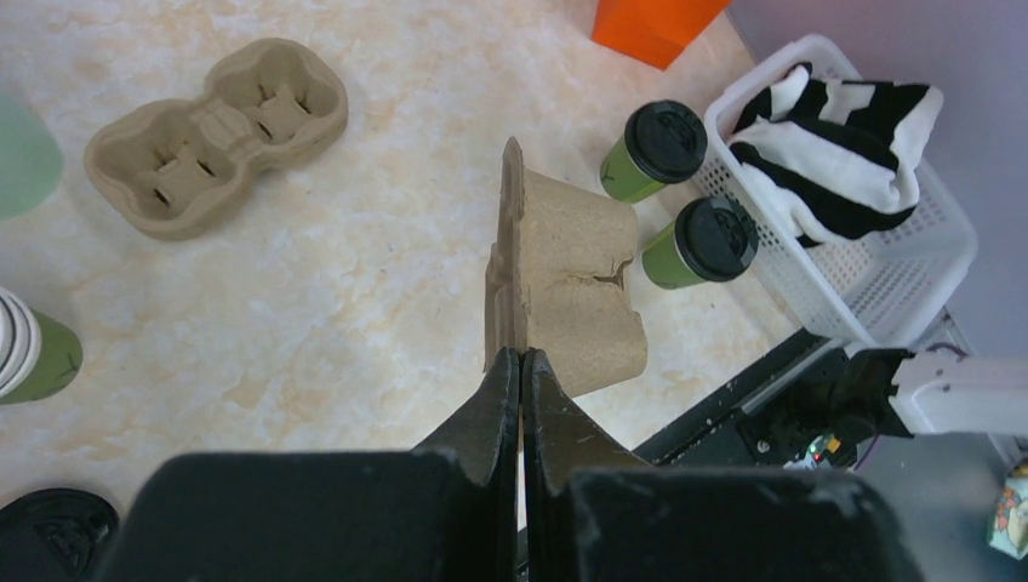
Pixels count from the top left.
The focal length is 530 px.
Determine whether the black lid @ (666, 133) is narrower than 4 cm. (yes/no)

No

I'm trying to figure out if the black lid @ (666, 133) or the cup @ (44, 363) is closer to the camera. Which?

cup

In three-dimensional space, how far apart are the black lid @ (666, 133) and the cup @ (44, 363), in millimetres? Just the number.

555

